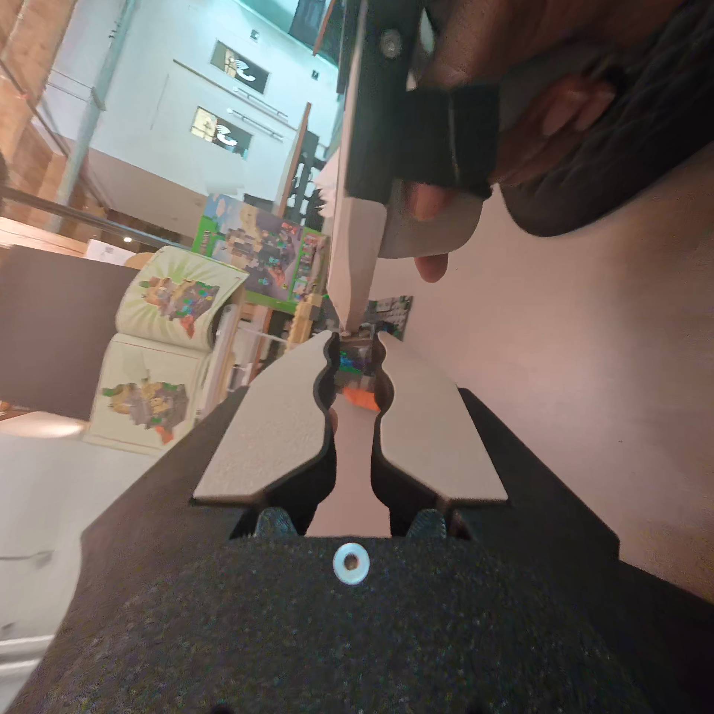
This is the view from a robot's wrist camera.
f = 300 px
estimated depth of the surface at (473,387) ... 0.22 m.
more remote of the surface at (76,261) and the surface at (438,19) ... The surface at (76,261).
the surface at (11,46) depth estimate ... 3.03 m.
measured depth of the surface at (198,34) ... 4.36 m.
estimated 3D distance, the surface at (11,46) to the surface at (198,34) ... 2.36 m.
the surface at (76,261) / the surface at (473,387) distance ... 0.73 m.
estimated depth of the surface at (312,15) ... 2.89 m.
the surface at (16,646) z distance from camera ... 3.33 m.
